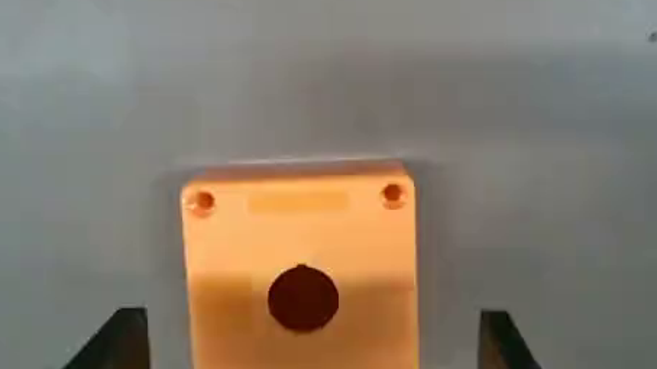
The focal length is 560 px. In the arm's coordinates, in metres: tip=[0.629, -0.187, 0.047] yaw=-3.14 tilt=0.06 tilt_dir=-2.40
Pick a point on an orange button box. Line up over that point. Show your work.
Orange button box: pixel (298, 290)
Spot straight below the gripper: (318, 293)
Error right in the image: about -0.006 m
Error up in the image: about 0.001 m
Image right, in the arm's axes = (cos(yaw), sin(yaw)) = (cos(-3.14), sin(-3.14)) = (-1.000, -0.002)
Image up, in the arm's axes = (-sin(yaw), cos(yaw)) = (0.002, -1.000)
Move = error right * image right + error up * image up = -0.006 * (-1.000, -0.002) + 0.001 * (0.002, -1.000) = (0.006, -0.001) m
Goal = tip + move = (0.629, -0.187) + (0.006, -0.001) = (0.635, -0.188) m
Length of the move = sqrt(0.006^2 + (-0.001)^2) = 0.006 m
Lined up before the move (within 0.02 m)? 0.006 < 0.02, so yes
